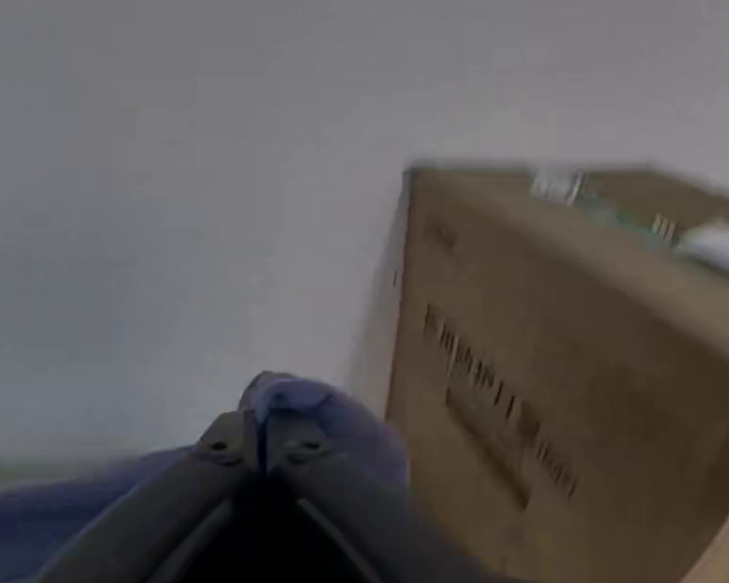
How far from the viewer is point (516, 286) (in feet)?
1.846

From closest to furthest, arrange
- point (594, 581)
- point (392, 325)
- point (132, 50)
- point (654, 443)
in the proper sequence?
point (654, 443), point (594, 581), point (132, 50), point (392, 325)

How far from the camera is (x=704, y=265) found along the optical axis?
1.537 ft

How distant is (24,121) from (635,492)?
0.784 metres

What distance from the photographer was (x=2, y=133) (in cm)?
55.1

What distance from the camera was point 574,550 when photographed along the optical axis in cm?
47.6

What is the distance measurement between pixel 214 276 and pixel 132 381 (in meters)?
0.222

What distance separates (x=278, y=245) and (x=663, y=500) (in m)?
0.586

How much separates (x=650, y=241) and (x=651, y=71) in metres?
0.566

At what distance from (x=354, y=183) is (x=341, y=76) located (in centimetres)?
15.8

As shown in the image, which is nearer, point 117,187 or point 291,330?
point 117,187

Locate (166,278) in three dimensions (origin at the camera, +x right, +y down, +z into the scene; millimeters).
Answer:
(-281, -13, 723)

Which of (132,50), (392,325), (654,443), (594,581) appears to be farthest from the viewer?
(392,325)

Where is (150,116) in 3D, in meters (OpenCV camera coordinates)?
(-0.275, -0.224, 0.618)

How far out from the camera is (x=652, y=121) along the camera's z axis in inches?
37.22

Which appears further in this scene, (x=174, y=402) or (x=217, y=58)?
(x=174, y=402)

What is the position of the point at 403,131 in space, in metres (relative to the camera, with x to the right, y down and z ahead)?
(0.061, -0.233, 0.759)

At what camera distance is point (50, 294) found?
0.668m

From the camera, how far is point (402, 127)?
2.479 ft

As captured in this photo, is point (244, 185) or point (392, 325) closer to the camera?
point (244, 185)

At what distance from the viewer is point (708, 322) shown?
0.353 m

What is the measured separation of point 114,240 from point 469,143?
1.819 feet

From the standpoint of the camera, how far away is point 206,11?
586mm
